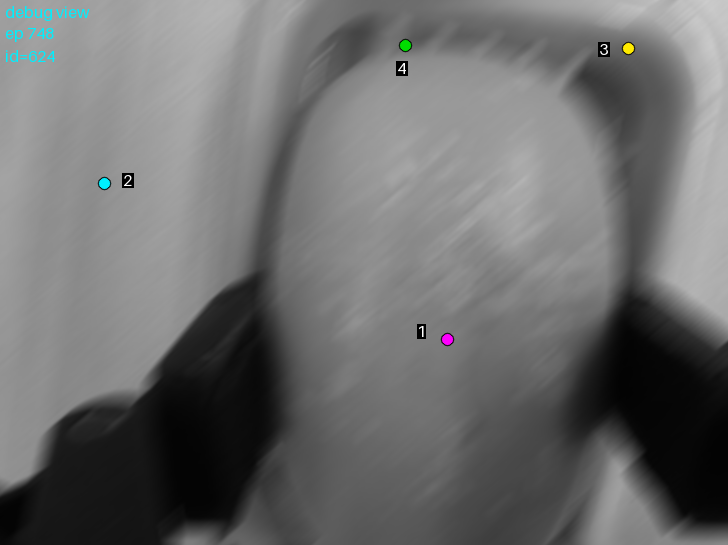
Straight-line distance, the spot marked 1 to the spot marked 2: 0.095m.
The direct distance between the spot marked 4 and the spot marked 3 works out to 0.042m.
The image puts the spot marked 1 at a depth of 0.073m.
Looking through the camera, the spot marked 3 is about 0.096m away.
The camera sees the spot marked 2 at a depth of 0.127m.
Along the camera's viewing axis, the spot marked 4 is 0.110m out.
